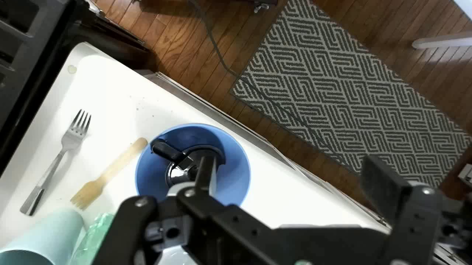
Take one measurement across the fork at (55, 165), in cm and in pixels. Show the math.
Real size ~ 19.5 cm
Edges: (25, 214), (88, 113)
Size in the image = sqrt((88 - 25)**2 + (214 - 113)**2) = 119 px
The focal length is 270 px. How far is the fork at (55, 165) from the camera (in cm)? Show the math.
Depth = focal length * real size / size in the image = 270 * 19.5 / 119 = 44.2 cm
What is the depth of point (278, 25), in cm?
135.0
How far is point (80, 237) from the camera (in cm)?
43.9
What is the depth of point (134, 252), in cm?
8.3
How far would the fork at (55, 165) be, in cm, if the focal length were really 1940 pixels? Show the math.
Depth = focal length * real size / size in the image = 1940 * 19.5 / 119 = 317.9 cm
